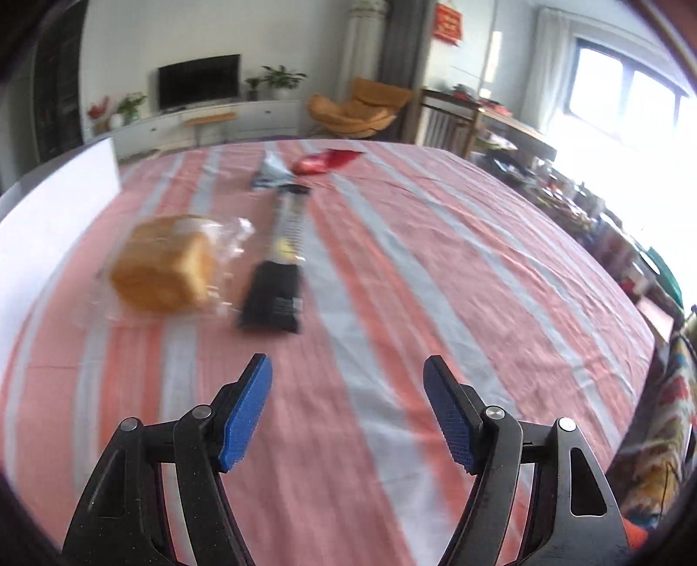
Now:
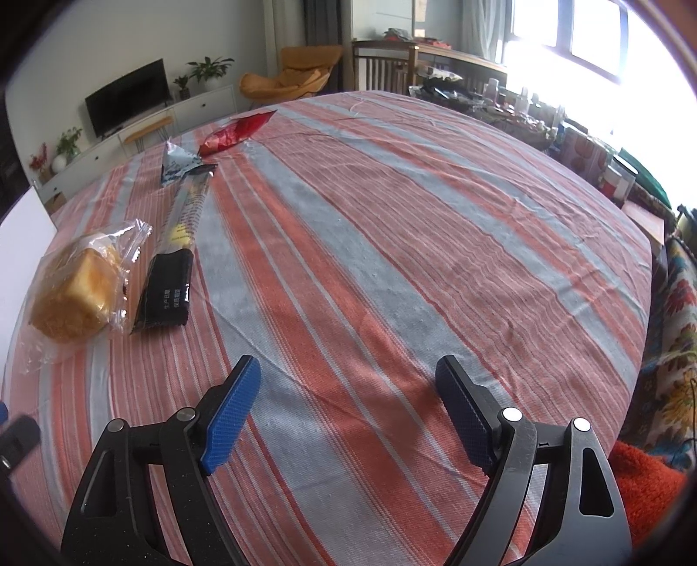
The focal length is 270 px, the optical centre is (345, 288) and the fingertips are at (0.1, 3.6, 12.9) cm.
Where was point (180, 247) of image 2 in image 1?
[289, 261]
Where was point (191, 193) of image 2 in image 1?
[292, 211]
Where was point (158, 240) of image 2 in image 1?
[263, 246]
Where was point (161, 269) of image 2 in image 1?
[272, 276]
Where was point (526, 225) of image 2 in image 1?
[559, 312]
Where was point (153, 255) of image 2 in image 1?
[258, 259]
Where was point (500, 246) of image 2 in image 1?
[538, 326]
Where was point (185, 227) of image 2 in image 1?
[292, 243]
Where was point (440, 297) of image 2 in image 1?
[495, 356]
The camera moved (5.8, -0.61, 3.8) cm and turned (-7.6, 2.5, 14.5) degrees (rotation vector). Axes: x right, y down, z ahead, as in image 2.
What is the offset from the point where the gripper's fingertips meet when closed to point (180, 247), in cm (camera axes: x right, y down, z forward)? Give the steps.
Match in image 1: (289, 261)
Lens distortion: too large to triangulate
Depth ≈ 16.4 cm
Right of the camera ≈ -11.7 cm
Down from the camera ≈ -2.9 cm
Offset = (right, down, depth) - fingertips = (-11.7, -2.9, 16.4) - (0.1, 3.6, 12.9) = (-11.8, -6.5, 3.5) cm
Would the fingertips close on that exact spot? no
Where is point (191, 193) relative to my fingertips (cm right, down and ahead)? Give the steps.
Match in image 1: (292, 211)
Lens distortion: too large to triangulate
Depth ≈ 21.1 cm
Right of the camera ≈ -14.3 cm
Down from the camera ≈ -8.8 cm
Offset = (right, down, depth) - fingertips = (-14.3, -8.8, 21.1) - (0.1, 3.6, 12.9) = (-14.4, -12.4, 8.2) cm
Would the fingertips close on that exact spot? no
